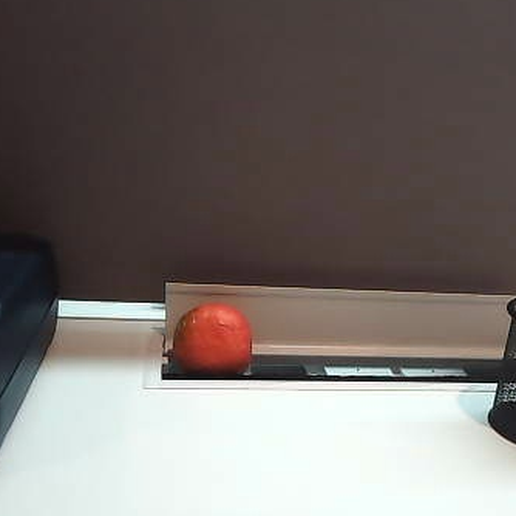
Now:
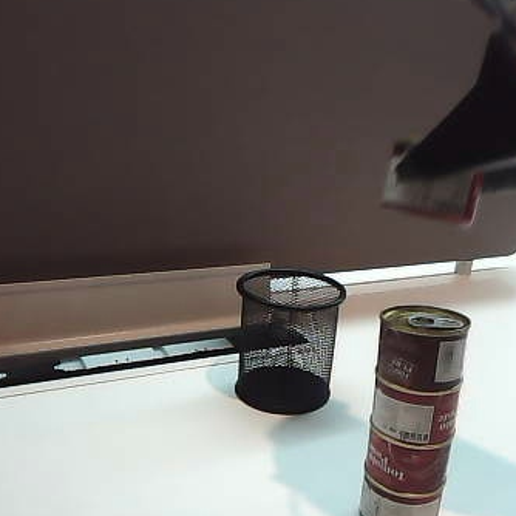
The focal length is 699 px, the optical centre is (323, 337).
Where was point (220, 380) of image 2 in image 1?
[473, 408]
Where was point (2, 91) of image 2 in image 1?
[304, 108]
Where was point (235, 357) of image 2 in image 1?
[492, 387]
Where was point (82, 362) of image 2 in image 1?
[331, 371]
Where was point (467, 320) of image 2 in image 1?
out of view
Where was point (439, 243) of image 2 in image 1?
out of view
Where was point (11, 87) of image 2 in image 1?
[313, 104]
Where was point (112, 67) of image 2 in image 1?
[405, 88]
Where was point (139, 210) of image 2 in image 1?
[408, 230]
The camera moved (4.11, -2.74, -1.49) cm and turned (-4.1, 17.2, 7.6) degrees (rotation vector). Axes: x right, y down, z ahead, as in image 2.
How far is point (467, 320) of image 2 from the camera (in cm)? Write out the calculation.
In image 1: out of view, so can't triangulate
Depth ≈ 42.0 cm
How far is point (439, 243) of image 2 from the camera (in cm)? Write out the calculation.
In image 1: out of view, so can't triangulate
Depth ≈ 92.2 cm
